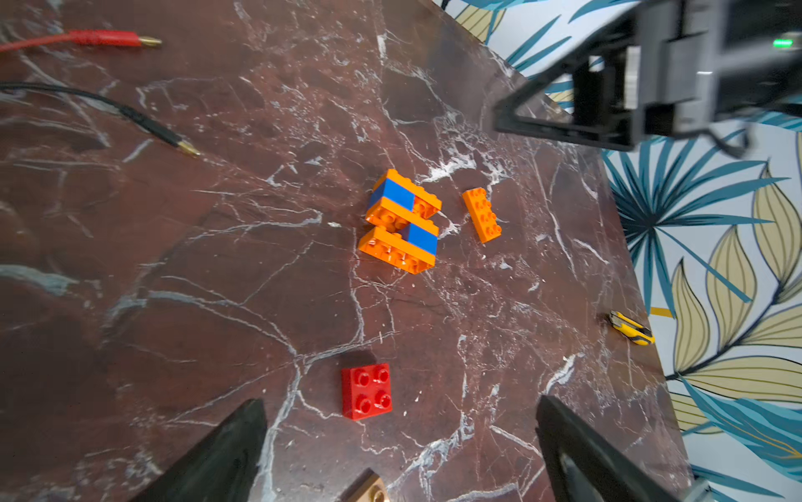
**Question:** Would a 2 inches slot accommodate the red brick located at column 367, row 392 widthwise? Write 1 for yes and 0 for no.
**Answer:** 1

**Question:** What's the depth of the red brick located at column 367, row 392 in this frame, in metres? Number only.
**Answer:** 0.202

